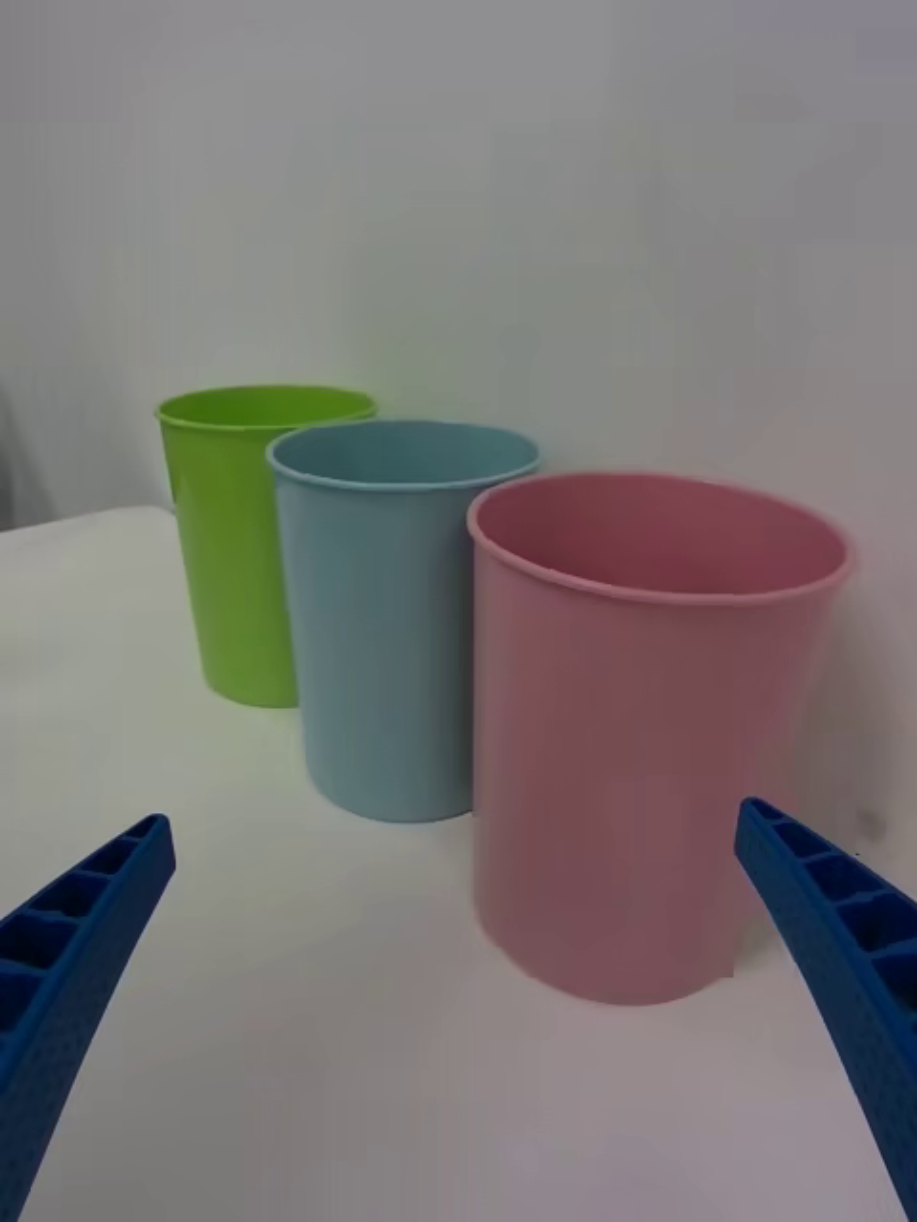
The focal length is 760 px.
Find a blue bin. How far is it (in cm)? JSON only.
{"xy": [377, 548], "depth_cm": 38.9}
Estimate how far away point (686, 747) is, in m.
0.290
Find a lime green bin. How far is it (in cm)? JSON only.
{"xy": [220, 482], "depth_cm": 50.6}
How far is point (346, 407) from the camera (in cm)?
61.4
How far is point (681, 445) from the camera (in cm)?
42.8
